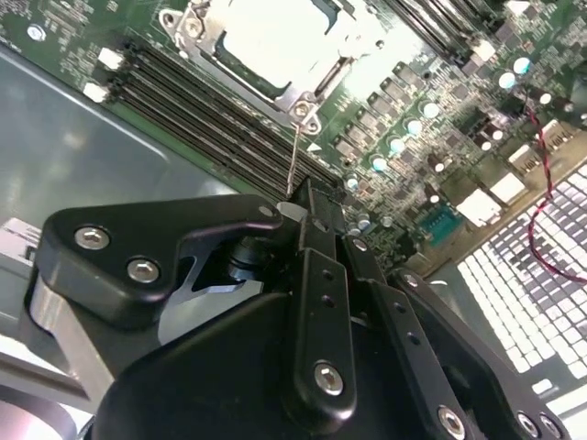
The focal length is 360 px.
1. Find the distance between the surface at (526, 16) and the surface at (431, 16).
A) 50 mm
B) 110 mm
A)
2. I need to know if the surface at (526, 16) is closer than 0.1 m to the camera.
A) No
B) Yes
A)
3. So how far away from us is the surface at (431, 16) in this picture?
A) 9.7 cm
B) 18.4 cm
B)
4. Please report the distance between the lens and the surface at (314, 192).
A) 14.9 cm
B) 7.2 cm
A)
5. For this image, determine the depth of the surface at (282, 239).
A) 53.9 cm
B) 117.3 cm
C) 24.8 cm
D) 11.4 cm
D)
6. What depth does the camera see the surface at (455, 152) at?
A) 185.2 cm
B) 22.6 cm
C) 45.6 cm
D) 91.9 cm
B)
